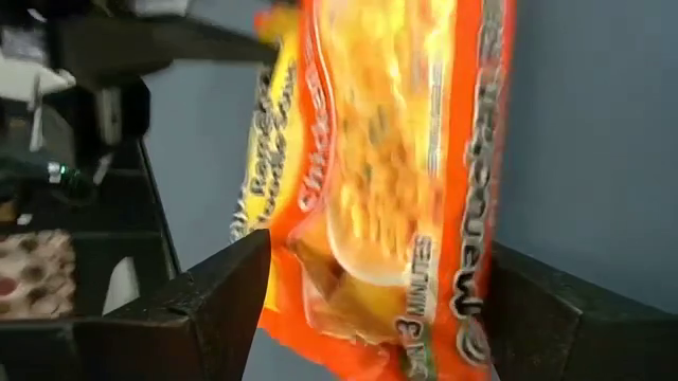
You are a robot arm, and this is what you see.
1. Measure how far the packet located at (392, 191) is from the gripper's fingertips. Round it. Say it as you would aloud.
three centimetres
